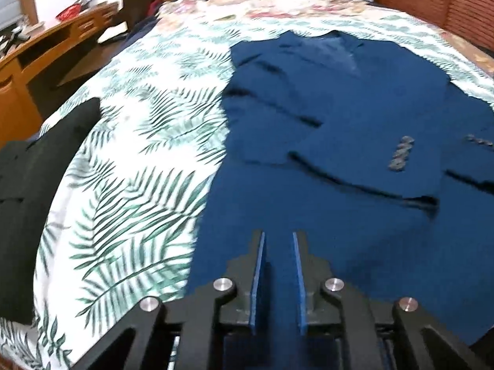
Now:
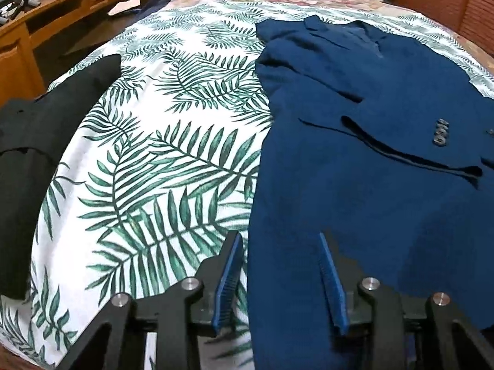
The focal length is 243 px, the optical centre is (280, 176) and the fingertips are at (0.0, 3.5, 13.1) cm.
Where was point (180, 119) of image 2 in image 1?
[147, 164]
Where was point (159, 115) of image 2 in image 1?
[133, 157]
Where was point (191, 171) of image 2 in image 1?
[152, 215]
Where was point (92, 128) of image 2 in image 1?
[76, 174]
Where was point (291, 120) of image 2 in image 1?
[237, 160]
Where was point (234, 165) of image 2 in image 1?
[186, 207]
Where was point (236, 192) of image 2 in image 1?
[185, 233]
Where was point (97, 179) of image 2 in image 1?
[80, 224]
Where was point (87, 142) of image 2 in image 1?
[72, 188]
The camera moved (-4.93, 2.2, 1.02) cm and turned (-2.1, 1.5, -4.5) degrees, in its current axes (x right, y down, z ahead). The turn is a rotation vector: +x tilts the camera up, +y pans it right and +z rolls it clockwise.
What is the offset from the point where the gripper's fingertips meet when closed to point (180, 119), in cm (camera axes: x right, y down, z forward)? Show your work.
Match in image 1: (147, 164)
Lens distortion: too large to triangulate
Estimated depth: about 22.0 cm
Right of the camera: about -9.8 cm
Down from the camera: about -5.6 cm
Offset = (right, down, depth) - fingertips = (-9.8, -5.6, 22.0) - (0.0, 3.5, 13.1) = (-9.8, -9.1, 8.9) cm
Between the fingers? no
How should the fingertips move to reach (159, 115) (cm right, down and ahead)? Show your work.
Match in image 1: (133, 157)
Lens distortion: too large to triangulate
Estimated depth: about 23.2 cm
Right of the camera: about -13.0 cm
Down from the camera: about -6.6 cm
Offset = (right, down, depth) - fingertips = (-13.0, -6.6, 23.2) - (0.0, 3.5, 13.1) = (-13.0, -10.1, 10.1) cm
Between the fingers? no
